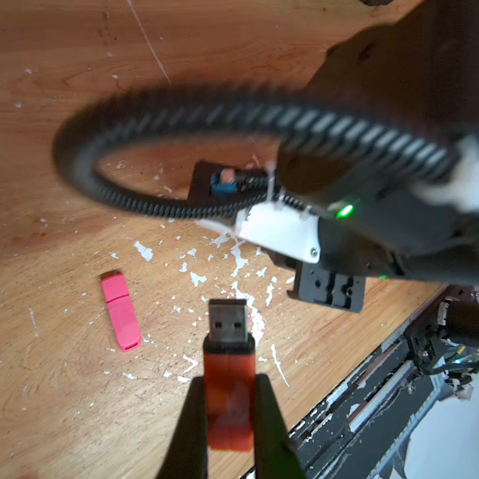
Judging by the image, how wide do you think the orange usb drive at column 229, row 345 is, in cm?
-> 1.6 cm
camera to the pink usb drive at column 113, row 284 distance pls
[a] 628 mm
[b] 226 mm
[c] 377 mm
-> [b] 226 mm
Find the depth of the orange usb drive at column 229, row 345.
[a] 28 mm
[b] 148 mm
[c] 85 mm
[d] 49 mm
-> [c] 85 mm
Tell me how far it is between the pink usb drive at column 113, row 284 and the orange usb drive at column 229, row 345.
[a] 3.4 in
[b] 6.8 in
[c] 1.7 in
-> [b] 6.8 in
